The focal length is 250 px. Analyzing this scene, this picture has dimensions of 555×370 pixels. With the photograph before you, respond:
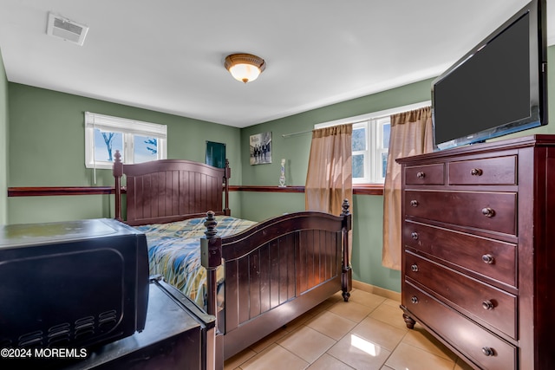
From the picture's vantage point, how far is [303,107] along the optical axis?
3.44 m

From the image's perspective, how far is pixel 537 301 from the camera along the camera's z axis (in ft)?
3.74

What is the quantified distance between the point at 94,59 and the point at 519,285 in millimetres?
3253

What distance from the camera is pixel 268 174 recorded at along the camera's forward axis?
4117mm

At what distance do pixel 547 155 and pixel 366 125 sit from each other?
198 cm

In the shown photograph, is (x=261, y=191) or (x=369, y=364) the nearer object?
(x=369, y=364)

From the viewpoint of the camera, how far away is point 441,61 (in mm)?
2141

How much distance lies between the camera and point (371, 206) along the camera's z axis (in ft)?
9.31

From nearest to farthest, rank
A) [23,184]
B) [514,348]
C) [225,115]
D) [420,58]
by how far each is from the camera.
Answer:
[514,348] → [420,58] → [23,184] → [225,115]

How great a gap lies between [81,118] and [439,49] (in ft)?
12.3

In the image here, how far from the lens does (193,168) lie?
3.70 metres

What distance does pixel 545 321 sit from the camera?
1.15 meters

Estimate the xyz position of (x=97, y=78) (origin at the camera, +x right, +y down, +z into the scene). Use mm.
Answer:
(-1794, -1063, 2484)

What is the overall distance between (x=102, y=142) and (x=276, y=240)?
2668 millimetres

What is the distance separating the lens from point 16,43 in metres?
1.88

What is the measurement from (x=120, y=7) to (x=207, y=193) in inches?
105

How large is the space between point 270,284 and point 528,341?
4.62 feet

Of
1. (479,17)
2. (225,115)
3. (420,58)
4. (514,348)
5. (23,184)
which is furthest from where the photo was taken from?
(225,115)

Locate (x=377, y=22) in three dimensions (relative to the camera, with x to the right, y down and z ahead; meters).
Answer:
(0.66, -1.08, 1.65)

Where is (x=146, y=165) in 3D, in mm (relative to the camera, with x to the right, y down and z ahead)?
(-1702, -249, 3250)

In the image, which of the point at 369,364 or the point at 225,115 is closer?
the point at 369,364

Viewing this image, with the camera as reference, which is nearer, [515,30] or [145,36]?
[515,30]

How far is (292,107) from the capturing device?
3.48 metres
